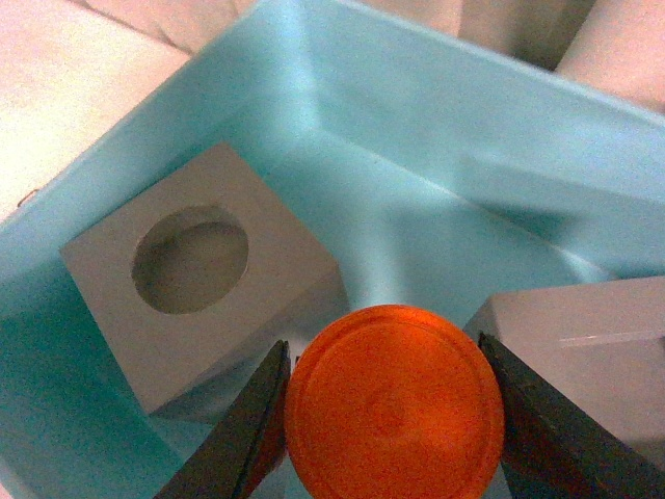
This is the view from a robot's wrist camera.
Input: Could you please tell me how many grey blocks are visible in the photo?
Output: Two grey blocks.
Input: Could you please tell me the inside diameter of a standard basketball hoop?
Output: A standard basketball hoop is about 46 centimetres (18 inches) across on the inside.
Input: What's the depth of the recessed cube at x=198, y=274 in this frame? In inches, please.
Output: 6.7 inches
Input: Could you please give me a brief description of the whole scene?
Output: A gripper with black fingers is holding a round orange object over a light blue-green container. Inside the container are grey blocks, one of which has a circular recess in its face. A pale pinkish-beige surface can be seen behind the container.
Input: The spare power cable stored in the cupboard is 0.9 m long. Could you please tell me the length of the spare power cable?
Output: 0.9 m
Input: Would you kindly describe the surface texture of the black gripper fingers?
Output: The black fingers have a ribbed surface with rows of ridges.
